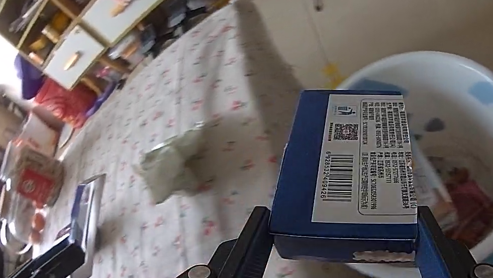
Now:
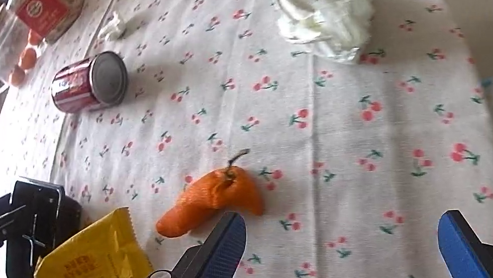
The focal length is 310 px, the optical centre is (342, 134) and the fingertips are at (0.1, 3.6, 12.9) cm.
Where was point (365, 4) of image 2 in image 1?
[176, 157]
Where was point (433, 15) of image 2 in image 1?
[247, 128]
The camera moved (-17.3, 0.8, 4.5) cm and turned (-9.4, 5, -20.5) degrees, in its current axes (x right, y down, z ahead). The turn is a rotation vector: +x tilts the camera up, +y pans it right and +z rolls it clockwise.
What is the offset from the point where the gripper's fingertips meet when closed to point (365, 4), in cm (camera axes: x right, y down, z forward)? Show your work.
In image 1: (176, 157)
Lens distortion: too large to triangulate
Depth ~ 17.8 cm
Right of the camera ~ 1.4 cm
Down from the camera ~ -7.9 cm
Offset = (right, down, depth) - fingertips = (1.4, -7.9, 17.8) - (0.1, 3.6, 12.9) = (1.3, -11.5, 4.9) cm
Between the fingers? no
